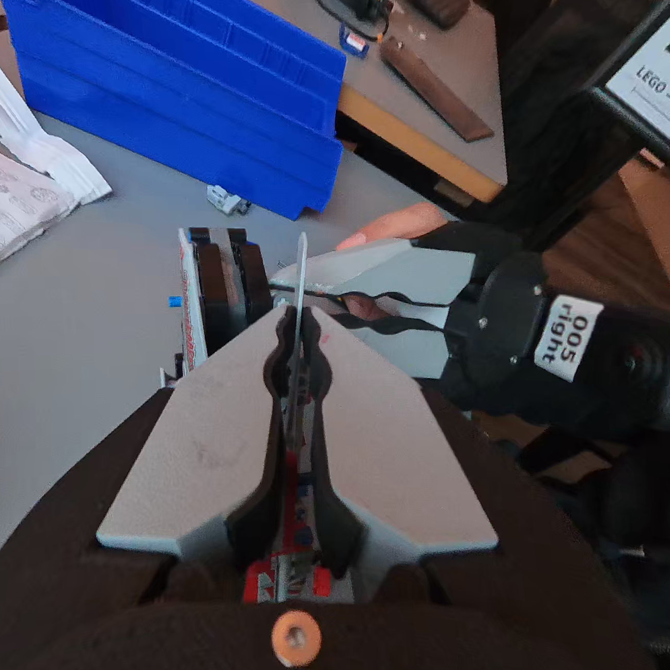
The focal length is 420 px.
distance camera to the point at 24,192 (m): 0.293
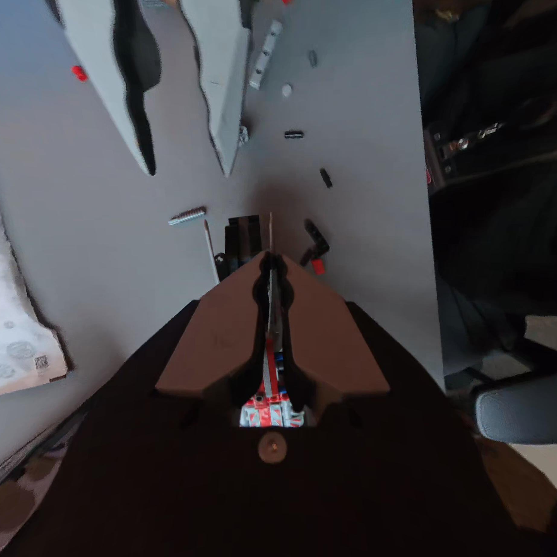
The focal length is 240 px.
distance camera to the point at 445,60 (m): 0.310
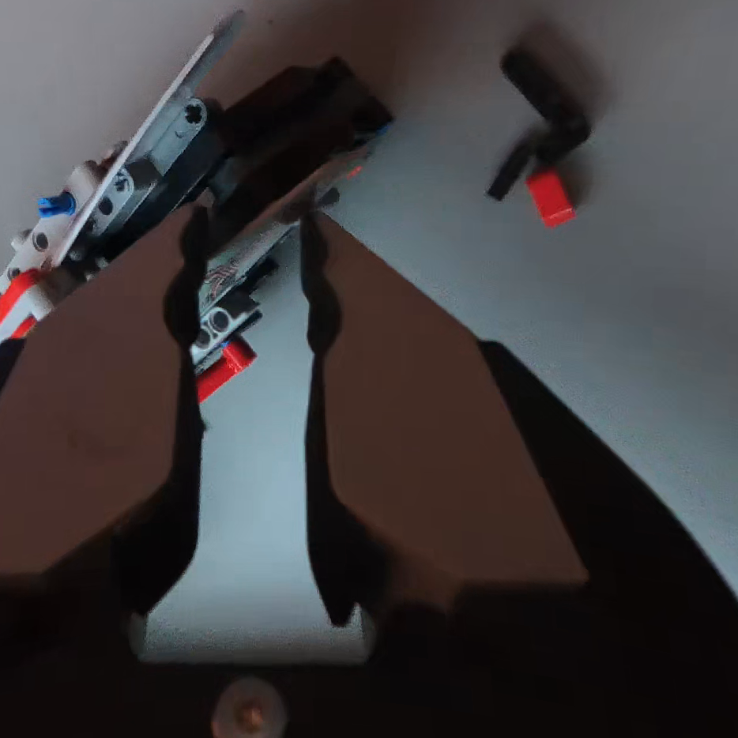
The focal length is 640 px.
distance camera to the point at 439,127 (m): 0.187
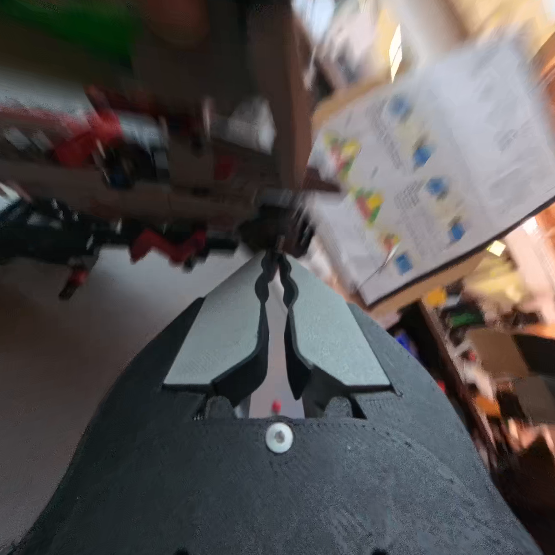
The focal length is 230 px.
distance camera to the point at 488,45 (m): 0.356
